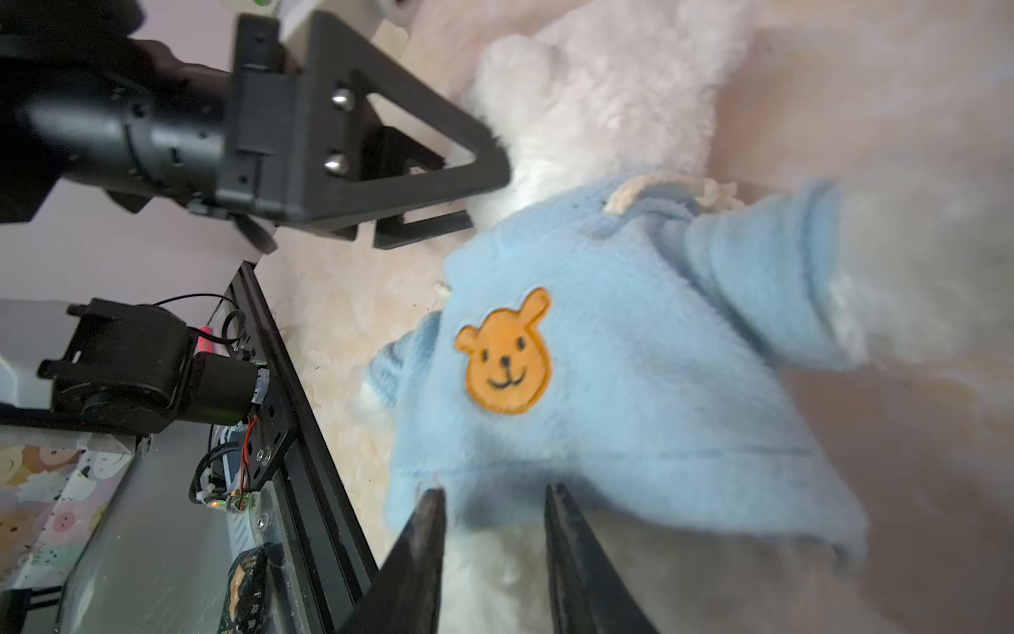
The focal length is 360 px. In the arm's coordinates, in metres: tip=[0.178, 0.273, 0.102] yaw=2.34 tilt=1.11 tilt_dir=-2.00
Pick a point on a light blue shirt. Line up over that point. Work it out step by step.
Light blue shirt: pixel (631, 351)
Where the gripper would land: (510, 505)
Error right in the picture ≈ 0.042 m
Error up in the picture ≈ 0.033 m
Picture right, in the arm's axes = (cos(yaw), sin(yaw)) = (cos(2.34), sin(2.34)) = (-0.696, 0.718)
Picture up, in the arm's axes = (-sin(yaw), cos(yaw)) = (-0.718, -0.696)
Move = error right × picture right + error up × picture up = 0.042 × (-0.696, 0.718) + 0.033 × (-0.718, -0.696) = (-0.053, 0.007) m
New position = tip + move = (0.178, 0.273) + (-0.053, 0.007) = (0.125, 0.280) m
Distance to move = √((-0.053)² + 0.007²) = 0.053 m
Lined up to begin with (within 0.02 m)? 0.053 ≥ 0.02, so no
